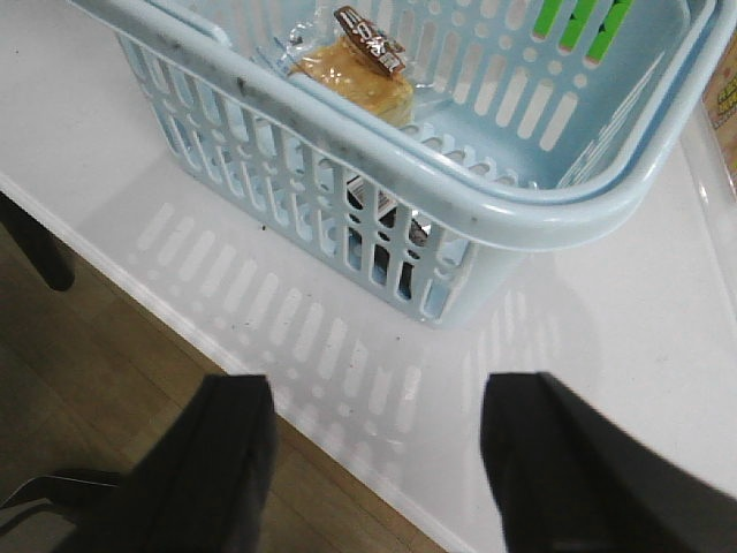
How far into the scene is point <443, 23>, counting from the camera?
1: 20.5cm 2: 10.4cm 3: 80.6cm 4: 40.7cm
4
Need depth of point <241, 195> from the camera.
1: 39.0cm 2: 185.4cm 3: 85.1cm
1
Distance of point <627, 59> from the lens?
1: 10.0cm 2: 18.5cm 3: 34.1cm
3
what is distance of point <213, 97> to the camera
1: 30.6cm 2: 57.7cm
1
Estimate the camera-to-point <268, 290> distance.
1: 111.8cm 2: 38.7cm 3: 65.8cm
2
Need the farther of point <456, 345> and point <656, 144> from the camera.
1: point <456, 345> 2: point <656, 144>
1
